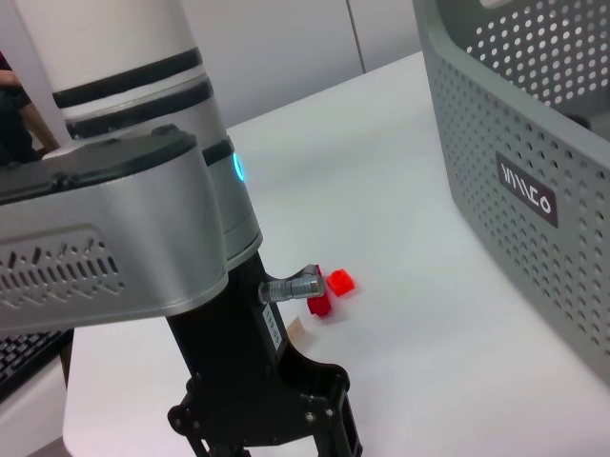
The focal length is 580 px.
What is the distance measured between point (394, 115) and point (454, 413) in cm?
36.2

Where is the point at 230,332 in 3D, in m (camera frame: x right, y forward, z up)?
(-0.032, 0.233, -0.040)

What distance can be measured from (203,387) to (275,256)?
0.796 ft

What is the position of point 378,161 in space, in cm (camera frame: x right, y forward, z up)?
(6.5, 55.0, 6.8)

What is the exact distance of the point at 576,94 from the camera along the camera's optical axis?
1.558ft

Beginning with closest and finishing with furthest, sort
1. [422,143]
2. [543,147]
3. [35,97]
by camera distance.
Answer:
1. [543,147]
2. [422,143]
3. [35,97]

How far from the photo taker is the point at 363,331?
39.3 cm

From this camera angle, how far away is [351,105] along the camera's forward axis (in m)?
0.658

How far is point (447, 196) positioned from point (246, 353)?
290 mm

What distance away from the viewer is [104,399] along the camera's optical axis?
421 mm

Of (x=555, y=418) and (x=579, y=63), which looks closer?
(x=555, y=418)

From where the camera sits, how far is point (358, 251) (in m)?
0.459

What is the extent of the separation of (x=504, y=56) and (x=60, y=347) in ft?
2.247

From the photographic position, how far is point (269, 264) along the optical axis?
48.1 centimetres

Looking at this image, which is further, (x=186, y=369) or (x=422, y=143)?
(x=422, y=143)

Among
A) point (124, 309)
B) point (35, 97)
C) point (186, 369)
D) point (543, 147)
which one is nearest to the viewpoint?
point (124, 309)

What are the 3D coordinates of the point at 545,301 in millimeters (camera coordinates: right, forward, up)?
(133, 330, -39)

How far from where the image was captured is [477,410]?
0.324 metres

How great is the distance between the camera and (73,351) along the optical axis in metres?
0.475

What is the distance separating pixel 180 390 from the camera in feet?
1.324

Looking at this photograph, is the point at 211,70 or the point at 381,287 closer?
the point at 381,287

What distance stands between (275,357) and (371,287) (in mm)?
193

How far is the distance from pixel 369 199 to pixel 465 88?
7.94 inches
